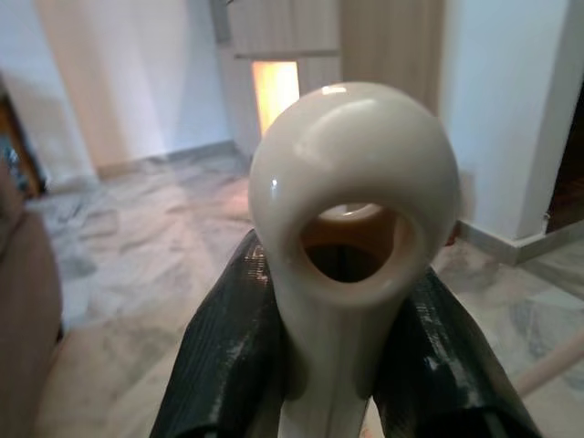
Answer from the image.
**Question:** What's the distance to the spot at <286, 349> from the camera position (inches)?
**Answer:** 2.6 in

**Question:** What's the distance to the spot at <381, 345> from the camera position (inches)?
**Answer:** 2.6 in

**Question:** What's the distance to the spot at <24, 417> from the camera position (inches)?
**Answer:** 33.4 in

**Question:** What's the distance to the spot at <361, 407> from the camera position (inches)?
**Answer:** 3.2 in

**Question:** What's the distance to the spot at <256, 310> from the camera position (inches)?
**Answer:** 2.5 in

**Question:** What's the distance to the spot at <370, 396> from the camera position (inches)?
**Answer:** 3.2 in

